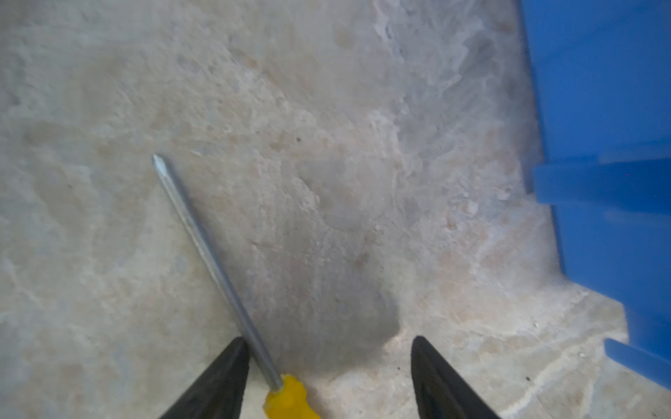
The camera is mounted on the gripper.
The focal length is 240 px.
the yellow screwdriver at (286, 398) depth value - 9.7 cm
